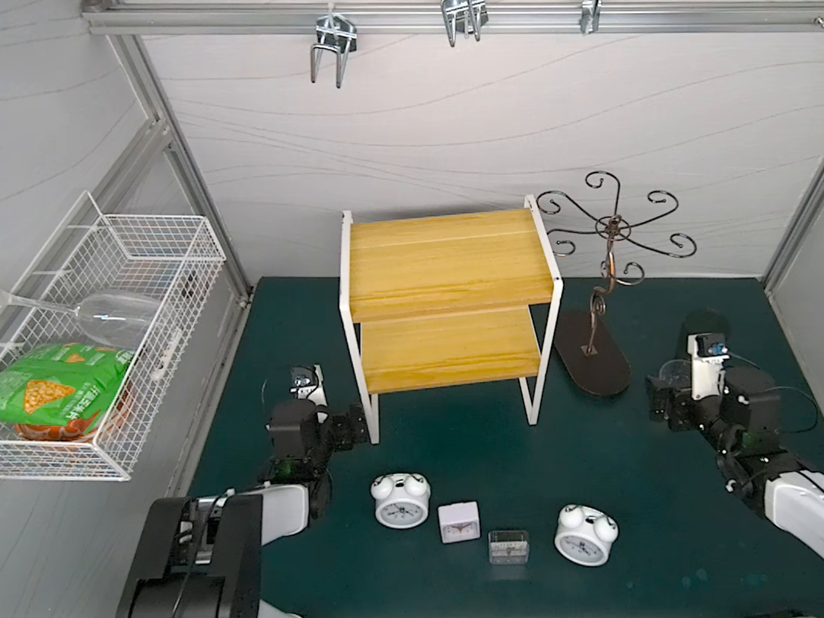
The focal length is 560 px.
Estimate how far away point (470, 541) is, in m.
0.856
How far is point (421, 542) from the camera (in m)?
0.867
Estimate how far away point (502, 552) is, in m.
0.835
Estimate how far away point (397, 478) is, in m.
0.838
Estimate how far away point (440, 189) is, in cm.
109.5
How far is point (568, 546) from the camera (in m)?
0.840
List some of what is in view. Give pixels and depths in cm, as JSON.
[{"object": "white square alarm clock", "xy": [460, 521], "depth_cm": 84.2}, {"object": "dark cup holder stand", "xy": [598, 353], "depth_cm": 109.6}, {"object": "white wire basket", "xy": [79, 360], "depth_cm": 59.0}, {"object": "clear wine glass", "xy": [119, 320], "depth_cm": 65.9}, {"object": "green snack bag", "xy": [49, 383], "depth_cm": 55.5}]
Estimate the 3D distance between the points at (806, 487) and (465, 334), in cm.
53.4
